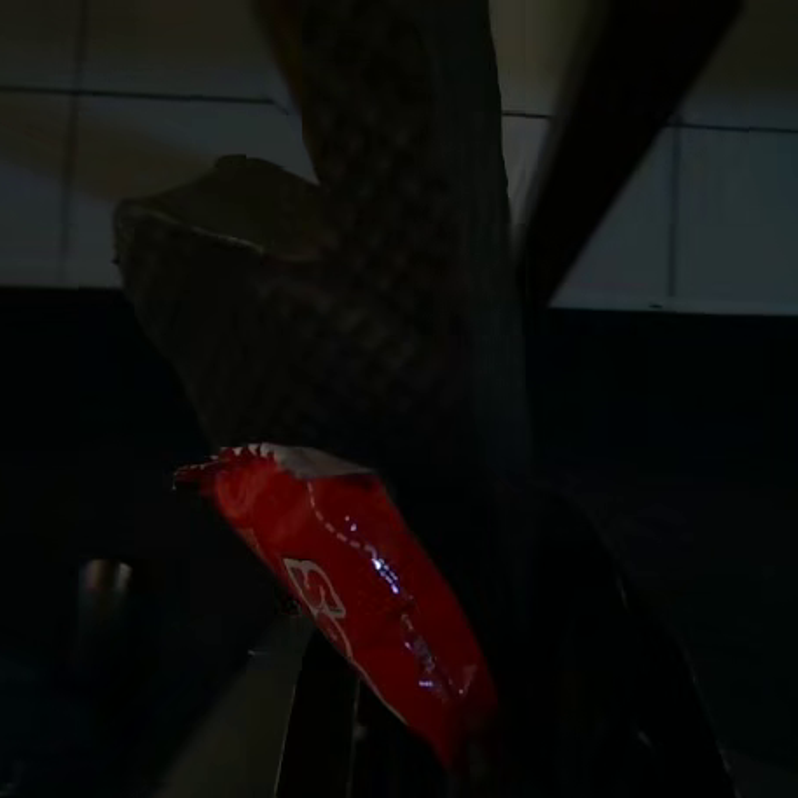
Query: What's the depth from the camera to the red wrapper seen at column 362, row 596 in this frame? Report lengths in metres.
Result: 0.057 m.
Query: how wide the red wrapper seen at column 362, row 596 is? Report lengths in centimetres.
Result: 1.1 cm.
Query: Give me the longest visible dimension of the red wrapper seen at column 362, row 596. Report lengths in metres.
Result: 0.032 m.
